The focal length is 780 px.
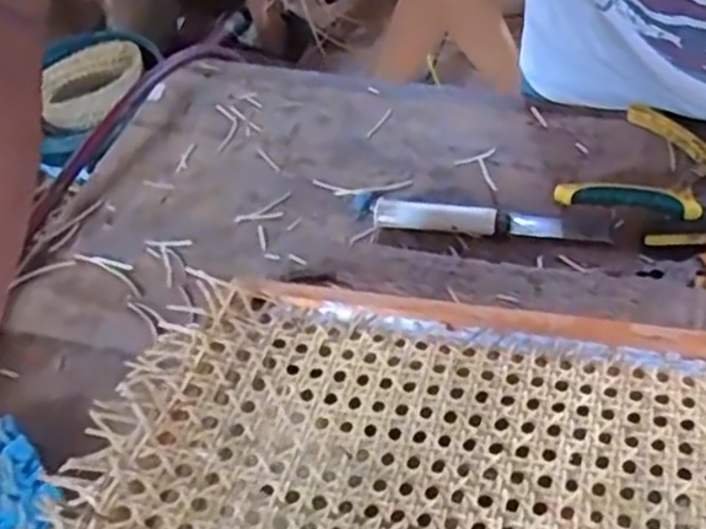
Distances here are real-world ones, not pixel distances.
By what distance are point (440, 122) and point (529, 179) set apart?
0.108m

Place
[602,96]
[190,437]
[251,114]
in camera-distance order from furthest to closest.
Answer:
[251,114], [602,96], [190,437]

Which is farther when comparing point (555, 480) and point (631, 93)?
point (631, 93)

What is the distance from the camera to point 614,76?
62.1 centimetres

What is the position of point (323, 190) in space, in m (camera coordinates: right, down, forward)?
(-0.022, -0.062, 0.679)

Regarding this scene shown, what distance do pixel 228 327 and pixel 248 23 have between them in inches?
79.29

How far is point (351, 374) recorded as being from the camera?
1.432 ft

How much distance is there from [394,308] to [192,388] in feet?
0.381

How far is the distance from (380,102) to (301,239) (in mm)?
174

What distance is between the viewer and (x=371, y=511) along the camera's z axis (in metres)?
0.380

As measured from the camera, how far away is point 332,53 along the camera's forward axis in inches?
79.29

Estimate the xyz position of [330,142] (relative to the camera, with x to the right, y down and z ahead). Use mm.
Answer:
(-16, -109, 719)

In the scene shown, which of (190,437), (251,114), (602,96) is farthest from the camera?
(251,114)

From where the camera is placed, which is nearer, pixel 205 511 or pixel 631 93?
pixel 205 511

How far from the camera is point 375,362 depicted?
1.438 feet

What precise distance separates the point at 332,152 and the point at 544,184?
191 millimetres

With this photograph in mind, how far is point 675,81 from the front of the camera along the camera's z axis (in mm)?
582

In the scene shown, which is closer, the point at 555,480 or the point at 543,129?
the point at 555,480

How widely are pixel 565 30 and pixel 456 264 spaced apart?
228 mm

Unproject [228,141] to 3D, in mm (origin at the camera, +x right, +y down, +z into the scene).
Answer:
(-107, -111, 742)

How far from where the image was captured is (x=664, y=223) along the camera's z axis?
56.8 centimetres

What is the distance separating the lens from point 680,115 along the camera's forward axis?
24.64 inches

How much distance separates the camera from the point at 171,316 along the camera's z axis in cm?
62.2
